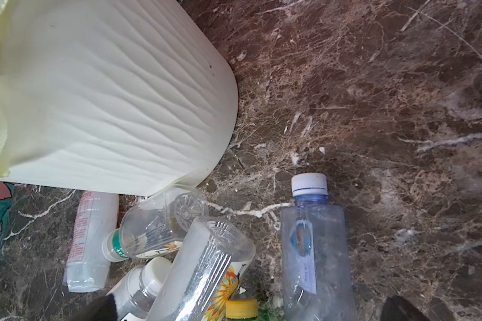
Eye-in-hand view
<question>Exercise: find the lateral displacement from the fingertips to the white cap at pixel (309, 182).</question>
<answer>For the fingers to line up with the white cap at pixel (309, 182), the hand should shift 5.5 centimeters to the right.</answer>
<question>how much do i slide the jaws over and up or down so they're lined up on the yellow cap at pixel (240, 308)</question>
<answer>Getting the TCP in line with the yellow cap at pixel (240, 308) takes 0.6 centimeters to the left and 13.4 centimeters down.</answer>
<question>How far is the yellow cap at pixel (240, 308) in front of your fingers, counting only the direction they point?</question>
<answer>The approach depth from the fingertips to the yellow cap at pixel (240, 308) is about 9.5 centimeters.</answer>
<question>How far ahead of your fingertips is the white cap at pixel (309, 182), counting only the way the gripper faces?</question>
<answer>Along the tool axis, the white cap at pixel (309, 182) sits beyond the tool tip by 14.0 centimeters.</answer>
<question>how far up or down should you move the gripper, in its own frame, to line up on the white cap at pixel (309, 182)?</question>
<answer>The TCP, moving up or down in gripper coordinates to center on the white cap at pixel (309, 182), needs to go 3.8 centimeters down.</answer>
